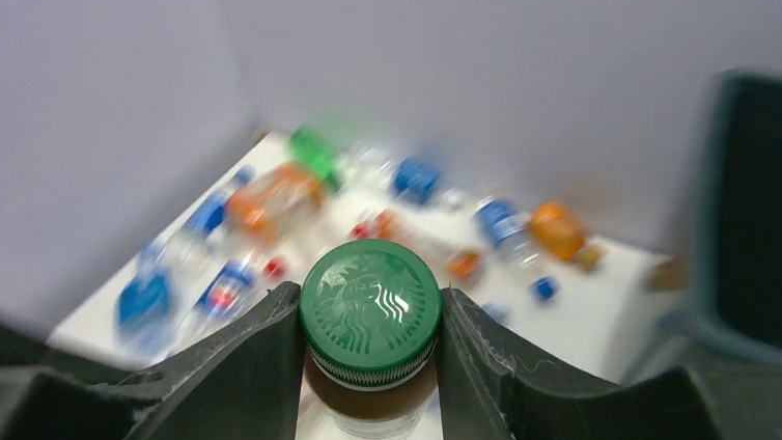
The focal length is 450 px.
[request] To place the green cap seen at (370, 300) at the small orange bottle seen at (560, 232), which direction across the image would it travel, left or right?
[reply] right
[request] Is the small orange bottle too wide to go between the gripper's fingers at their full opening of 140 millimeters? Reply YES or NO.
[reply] NO
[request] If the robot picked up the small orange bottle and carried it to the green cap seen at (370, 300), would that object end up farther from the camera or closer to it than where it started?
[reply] closer
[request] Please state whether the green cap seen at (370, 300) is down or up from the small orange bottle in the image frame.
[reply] down
